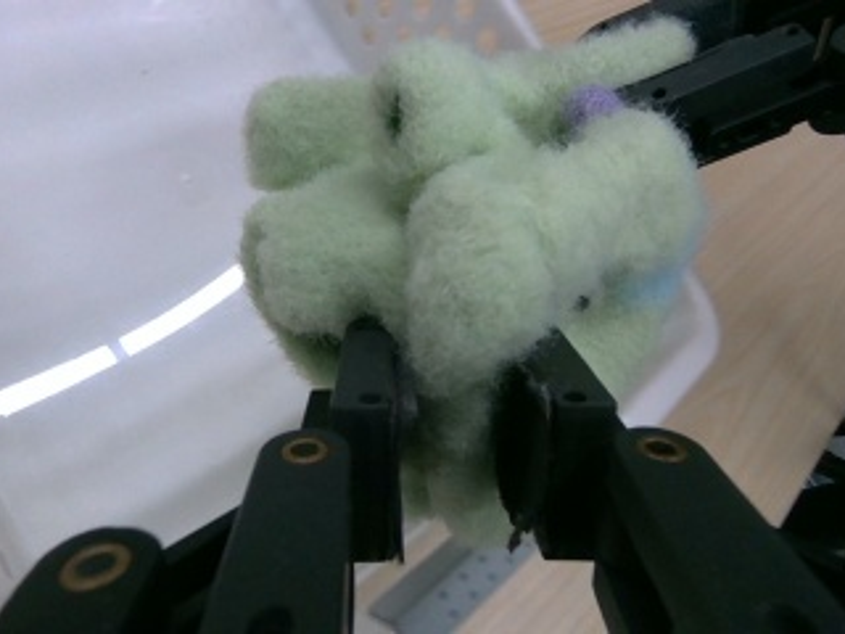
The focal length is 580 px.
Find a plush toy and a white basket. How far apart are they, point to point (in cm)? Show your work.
Plush toy: pixel (476, 215), depth ~ 7.6 cm
White basket: pixel (46, 191), depth ~ 19.0 cm
Offset in the image plane ~ 13.2 cm
Depth offset = 19.0 - 7.6 = 11.4 cm
Distance = sqrt(offset in the image plane**2 + depth offset**2) = sqrt(13.2**2 + 11.4**2) = 17.4 cm
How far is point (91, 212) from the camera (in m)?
0.195
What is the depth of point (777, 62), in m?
0.112
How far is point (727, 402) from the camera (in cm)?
30.2
